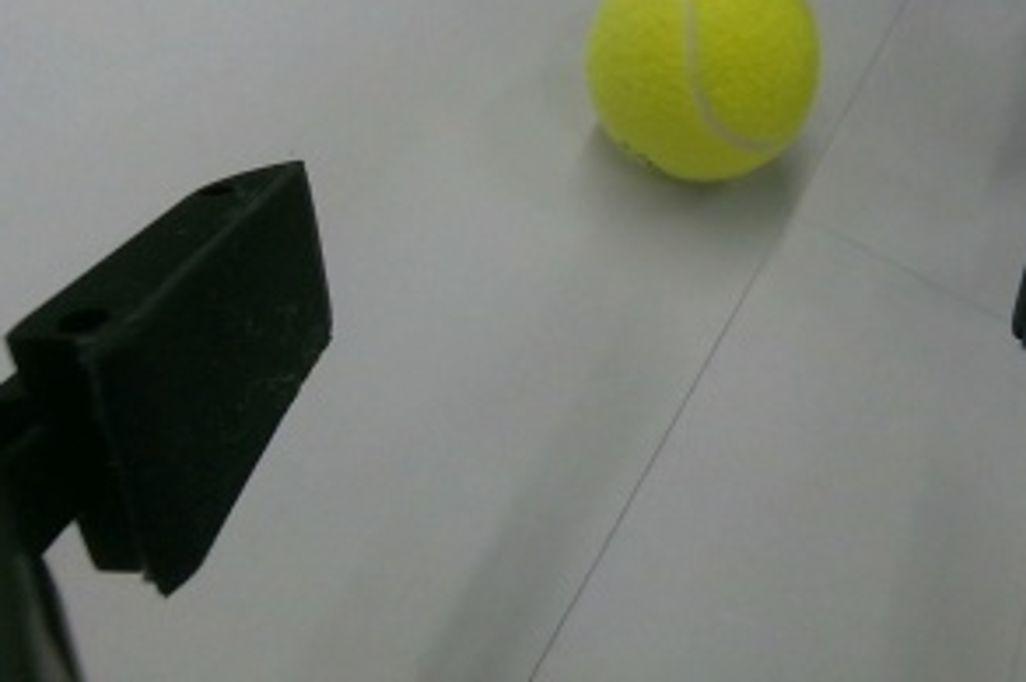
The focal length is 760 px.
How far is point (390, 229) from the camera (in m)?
0.21
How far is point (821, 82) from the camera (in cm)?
27.7
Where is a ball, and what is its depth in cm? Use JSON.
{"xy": [705, 61], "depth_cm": 19.2}
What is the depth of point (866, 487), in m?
0.19
